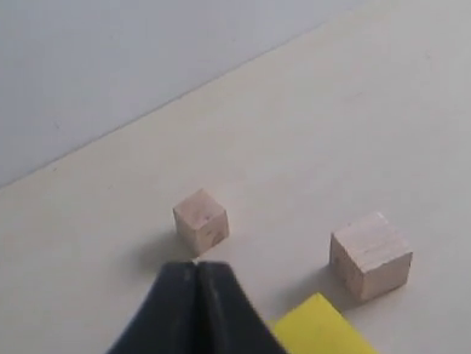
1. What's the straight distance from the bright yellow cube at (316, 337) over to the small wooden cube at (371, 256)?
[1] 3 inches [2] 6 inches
[2]
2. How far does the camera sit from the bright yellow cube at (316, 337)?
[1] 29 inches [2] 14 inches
[2]
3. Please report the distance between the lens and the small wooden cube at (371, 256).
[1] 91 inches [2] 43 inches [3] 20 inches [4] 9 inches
[3]
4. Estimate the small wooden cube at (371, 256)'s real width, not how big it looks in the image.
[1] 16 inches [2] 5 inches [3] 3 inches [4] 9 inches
[3]
